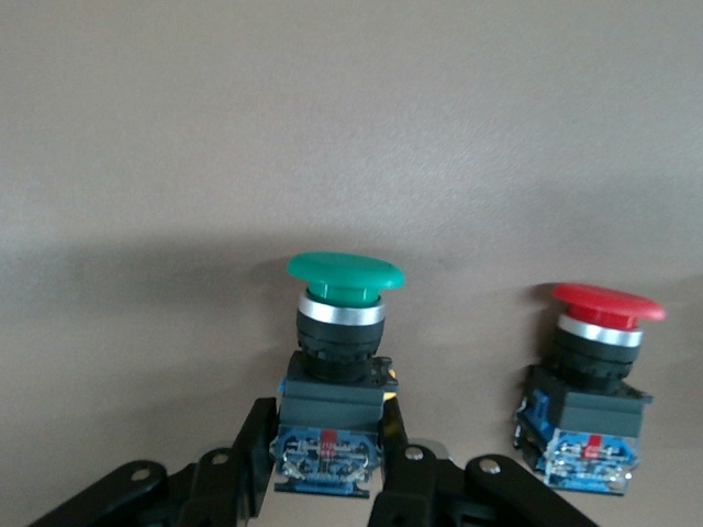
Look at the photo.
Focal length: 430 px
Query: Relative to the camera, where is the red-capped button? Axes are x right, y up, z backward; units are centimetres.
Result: 9.1, -1.5, -15.1
